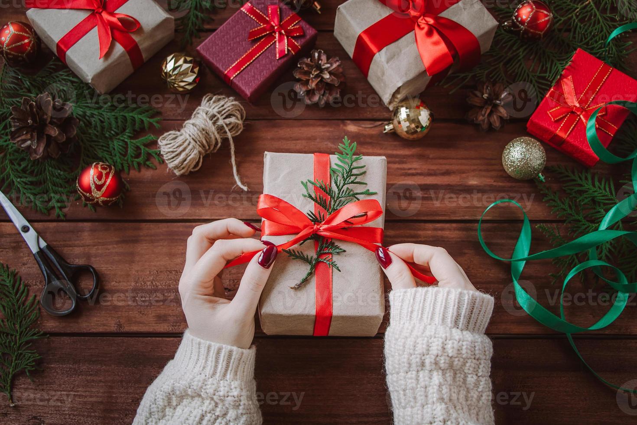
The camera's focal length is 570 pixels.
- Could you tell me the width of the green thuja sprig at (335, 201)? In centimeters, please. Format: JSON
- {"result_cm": 7.5}
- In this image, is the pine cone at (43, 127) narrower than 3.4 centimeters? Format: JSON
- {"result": false}
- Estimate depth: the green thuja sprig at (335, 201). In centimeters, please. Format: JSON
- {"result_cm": 59.5}
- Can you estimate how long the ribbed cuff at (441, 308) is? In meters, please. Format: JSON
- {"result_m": 0.102}
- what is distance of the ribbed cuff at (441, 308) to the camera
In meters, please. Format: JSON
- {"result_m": 0.554}
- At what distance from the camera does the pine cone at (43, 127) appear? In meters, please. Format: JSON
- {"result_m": 0.660}
